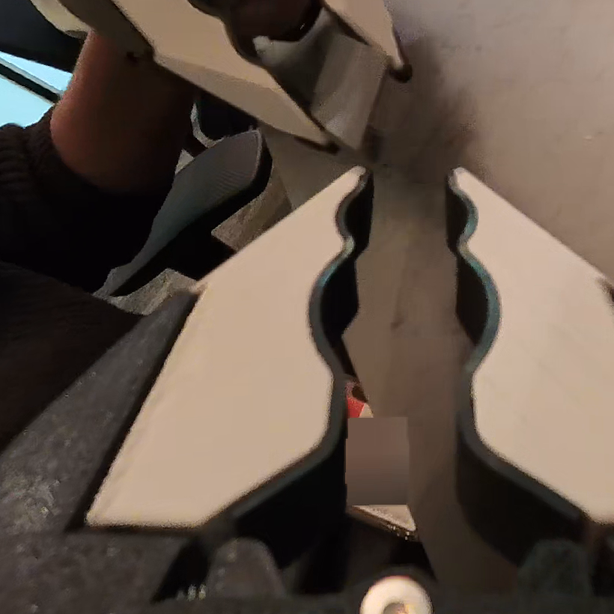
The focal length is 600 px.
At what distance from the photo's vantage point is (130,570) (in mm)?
67

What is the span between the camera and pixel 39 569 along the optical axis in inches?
2.69

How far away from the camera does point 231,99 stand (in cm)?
18.7

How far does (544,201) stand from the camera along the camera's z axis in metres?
0.149

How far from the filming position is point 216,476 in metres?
0.073

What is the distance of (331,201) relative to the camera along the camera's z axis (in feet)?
0.387

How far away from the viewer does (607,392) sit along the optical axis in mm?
74

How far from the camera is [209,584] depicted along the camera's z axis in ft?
0.211
